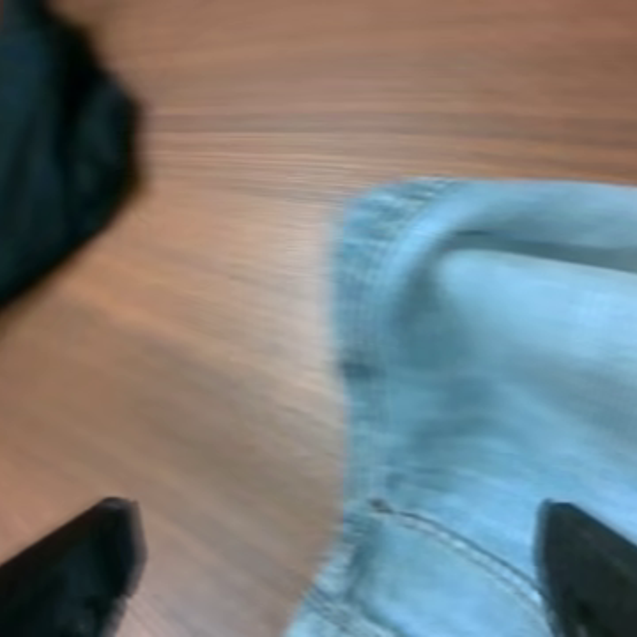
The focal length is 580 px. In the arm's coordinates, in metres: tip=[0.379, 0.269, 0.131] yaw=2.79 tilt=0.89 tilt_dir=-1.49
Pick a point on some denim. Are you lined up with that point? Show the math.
Denim: pixel (629, 337)
Where the gripper would land if lowered vertically: (512, 527)
Gap right in the picture ≈ 0.049 m
Gap up in the picture ≈ 0.064 m
Picture right, in the arm's axes = (cos(yaw), sin(yaw)) = (cos(2.79), sin(2.79)) = (-0.939, 0.344)
Picture up, in the arm's axes = (-sin(yaw), cos(yaw)) = (-0.344, -0.939)
Move = gap right × picture right + gap up × picture up = 0.049 × (-0.939, 0.344) + 0.064 × (-0.344, -0.939) = (-0.068, -0.043) m
Target = tip + move = (0.379, 0.269) + (-0.068, -0.043) = (0.311, 0.226) m
Length of the move = √((-0.068)² + (-0.043)²) = 0.080 m
Lined up (within 0.02 m)? 0.080 ≥ 0.02, so no
